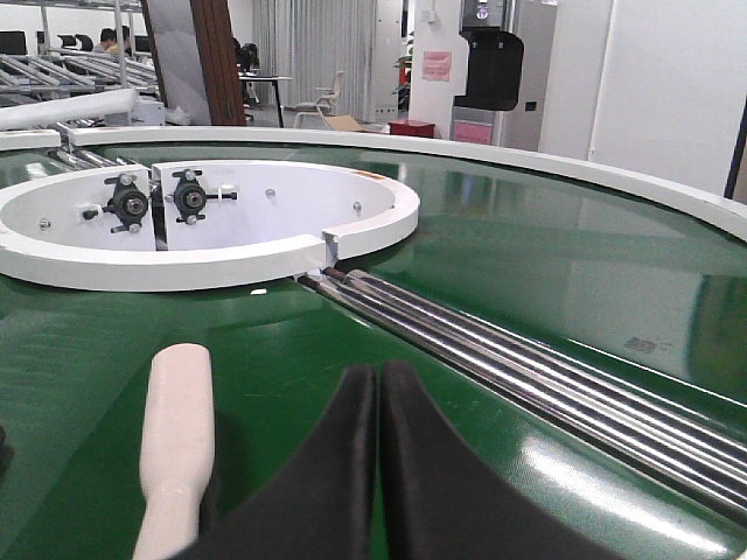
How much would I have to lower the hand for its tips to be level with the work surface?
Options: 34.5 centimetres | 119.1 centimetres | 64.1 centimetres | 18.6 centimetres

18.6 centimetres

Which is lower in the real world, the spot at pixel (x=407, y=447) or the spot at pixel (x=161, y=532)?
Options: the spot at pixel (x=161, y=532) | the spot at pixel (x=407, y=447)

the spot at pixel (x=161, y=532)

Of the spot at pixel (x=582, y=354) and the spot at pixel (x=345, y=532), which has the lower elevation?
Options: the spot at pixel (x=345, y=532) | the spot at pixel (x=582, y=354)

the spot at pixel (x=582, y=354)

